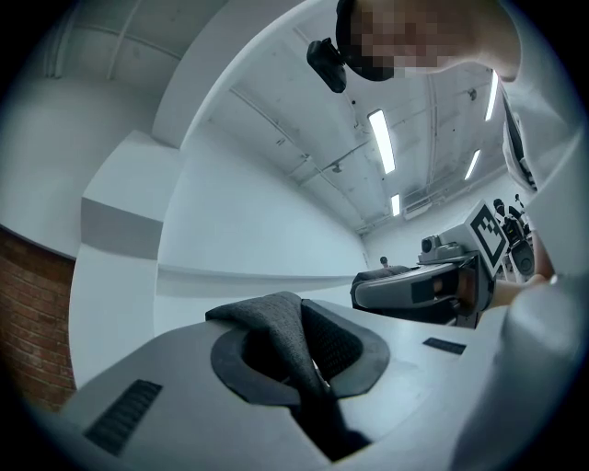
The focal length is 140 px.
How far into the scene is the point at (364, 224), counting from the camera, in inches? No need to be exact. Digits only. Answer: 180
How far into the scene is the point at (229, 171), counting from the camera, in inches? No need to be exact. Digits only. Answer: 49
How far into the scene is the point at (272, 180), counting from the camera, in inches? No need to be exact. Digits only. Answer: 73
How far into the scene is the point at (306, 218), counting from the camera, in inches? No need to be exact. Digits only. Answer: 85
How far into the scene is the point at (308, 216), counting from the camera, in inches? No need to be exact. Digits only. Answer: 88
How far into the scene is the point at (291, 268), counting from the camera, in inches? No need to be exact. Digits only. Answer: 54
